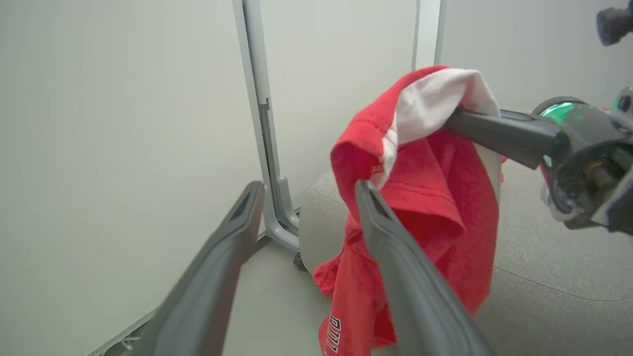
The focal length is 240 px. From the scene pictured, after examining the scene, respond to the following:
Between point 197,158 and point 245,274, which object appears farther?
point 245,274

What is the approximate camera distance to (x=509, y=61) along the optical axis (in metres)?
1.11

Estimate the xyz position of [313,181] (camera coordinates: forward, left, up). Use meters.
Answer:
(0.967, 0.011, -0.041)

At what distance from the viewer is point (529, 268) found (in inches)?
11.91

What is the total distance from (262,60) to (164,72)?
25.4 cm

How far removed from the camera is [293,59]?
732mm

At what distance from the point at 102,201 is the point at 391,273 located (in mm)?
582

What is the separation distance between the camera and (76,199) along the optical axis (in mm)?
421

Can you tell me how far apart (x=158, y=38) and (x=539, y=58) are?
1437 millimetres

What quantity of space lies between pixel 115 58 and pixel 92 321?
53.7 cm

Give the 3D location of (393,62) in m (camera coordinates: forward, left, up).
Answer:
(1.216, -0.391, 0.551)

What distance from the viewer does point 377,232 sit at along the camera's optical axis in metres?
0.08

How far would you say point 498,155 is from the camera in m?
0.16

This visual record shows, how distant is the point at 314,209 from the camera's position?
536 millimetres

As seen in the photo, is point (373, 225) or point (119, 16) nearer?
point (373, 225)

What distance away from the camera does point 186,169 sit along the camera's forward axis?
568 millimetres

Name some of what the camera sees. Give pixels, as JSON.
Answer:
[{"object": "lettering", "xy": [335, 332]}]

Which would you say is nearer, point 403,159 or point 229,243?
point 229,243
